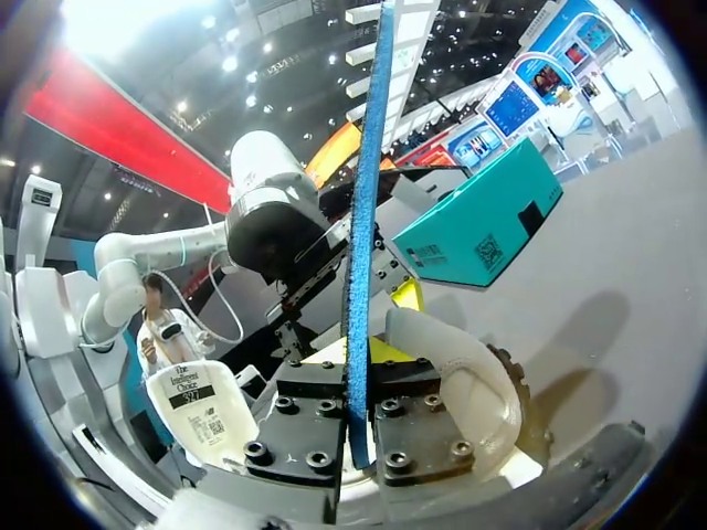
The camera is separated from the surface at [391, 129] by 6.49 metres.
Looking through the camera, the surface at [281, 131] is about 5.17 metres away.
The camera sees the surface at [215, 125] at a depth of 4.01 metres.
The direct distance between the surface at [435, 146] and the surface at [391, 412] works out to 7.49 metres.
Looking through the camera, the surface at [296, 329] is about 0.20 metres away.
